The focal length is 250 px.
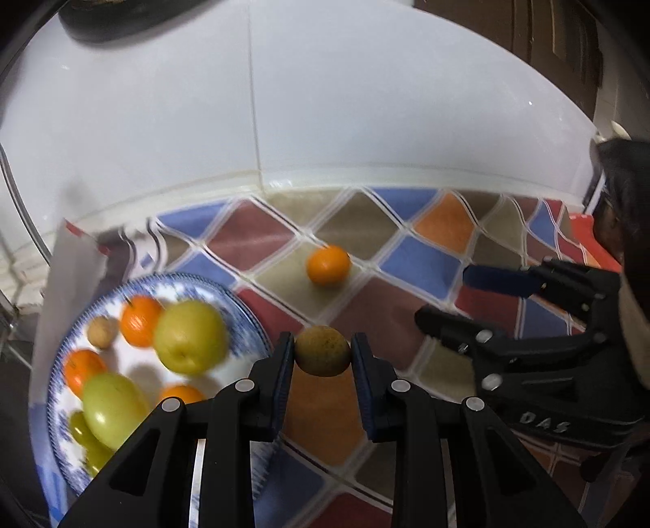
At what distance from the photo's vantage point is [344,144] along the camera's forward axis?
0.223m

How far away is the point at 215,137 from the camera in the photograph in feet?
0.625

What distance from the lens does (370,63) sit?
163 mm

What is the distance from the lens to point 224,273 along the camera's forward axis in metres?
0.213

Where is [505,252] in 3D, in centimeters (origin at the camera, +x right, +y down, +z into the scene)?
(22.4, -2.9, 24.6)

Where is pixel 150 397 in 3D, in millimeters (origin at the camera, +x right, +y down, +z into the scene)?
(-119, 84, 127)

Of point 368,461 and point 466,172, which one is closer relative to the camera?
point 368,461

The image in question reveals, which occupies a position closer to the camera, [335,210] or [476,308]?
[476,308]

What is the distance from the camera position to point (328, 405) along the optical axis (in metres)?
0.137

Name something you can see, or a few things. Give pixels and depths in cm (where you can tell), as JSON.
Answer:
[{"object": "small brownish-yellow fruit", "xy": [322, 351], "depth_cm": 10.7}, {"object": "blue-patterned plate", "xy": [68, 337]}]

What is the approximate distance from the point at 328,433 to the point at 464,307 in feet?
0.494

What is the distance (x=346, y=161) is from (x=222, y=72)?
15.3 centimetres

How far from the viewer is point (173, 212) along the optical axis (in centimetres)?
20.8

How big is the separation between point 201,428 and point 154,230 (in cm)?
21.4

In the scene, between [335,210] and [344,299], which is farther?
[335,210]

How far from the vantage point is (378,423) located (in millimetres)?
65

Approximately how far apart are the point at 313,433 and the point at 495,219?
319 mm

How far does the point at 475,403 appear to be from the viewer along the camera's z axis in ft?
0.204
